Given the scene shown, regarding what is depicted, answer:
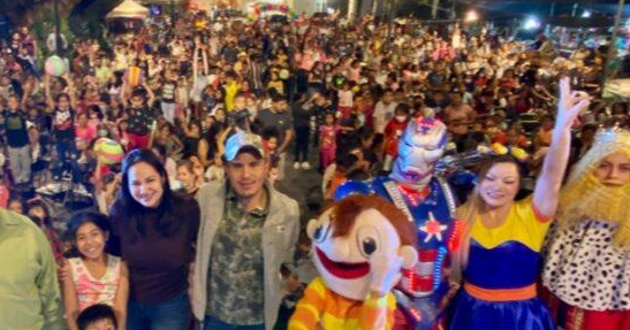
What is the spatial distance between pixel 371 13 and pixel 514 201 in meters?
43.6

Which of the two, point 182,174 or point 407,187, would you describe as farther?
point 182,174

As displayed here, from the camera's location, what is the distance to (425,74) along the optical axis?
53.2 feet

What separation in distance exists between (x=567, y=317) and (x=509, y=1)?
23987 millimetres

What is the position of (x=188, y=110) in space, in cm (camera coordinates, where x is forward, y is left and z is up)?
(944, 195, 82)

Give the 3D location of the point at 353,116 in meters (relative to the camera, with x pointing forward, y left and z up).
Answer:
(10.23, -0.53, 0.75)

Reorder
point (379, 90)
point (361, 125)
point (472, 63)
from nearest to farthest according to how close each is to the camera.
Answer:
point (361, 125) → point (379, 90) → point (472, 63)

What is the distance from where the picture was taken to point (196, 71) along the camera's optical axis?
14028 mm

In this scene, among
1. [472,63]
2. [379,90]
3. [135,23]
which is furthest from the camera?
[135,23]

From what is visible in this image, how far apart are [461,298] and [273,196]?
1.09 meters

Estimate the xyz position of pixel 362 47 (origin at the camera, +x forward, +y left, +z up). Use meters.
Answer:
(22.69, -1.47, 4.02)

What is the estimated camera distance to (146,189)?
2833mm

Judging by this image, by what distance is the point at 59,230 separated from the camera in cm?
574

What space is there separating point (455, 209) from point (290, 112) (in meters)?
6.96

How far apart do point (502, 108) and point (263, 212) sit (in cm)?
932

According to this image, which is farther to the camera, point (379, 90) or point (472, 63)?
point (472, 63)

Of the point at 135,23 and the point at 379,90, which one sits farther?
the point at 135,23

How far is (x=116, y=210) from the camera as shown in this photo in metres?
2.94

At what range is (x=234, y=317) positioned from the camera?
312cm

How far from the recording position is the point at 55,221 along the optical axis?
6.15m

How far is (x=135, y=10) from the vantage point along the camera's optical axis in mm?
24967

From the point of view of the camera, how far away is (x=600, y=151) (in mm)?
3182

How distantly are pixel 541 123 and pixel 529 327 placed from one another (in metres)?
5.60
